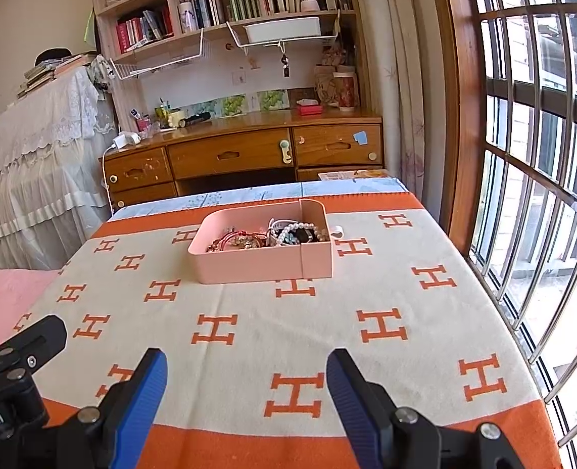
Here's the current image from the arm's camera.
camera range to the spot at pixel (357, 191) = 60.1 centimeters
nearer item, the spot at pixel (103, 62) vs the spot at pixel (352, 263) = The spot at pixel (352, 263)
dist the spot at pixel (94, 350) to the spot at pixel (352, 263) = 33.7 centimeters
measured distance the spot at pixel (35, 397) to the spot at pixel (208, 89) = 170.5 centimeters
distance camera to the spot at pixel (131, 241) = 51.9 centimeters
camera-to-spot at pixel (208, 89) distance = 150.6 centimeters
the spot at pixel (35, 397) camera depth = 6.3 centimeters
